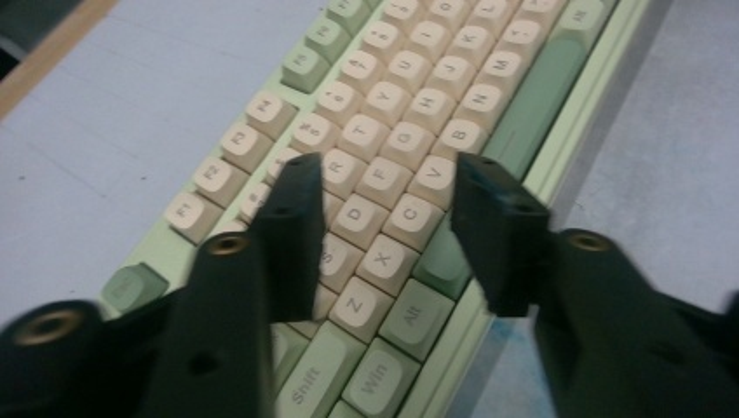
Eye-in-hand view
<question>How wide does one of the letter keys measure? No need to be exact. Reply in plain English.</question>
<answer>The width of one of the letter keys is 17mm.</answer>
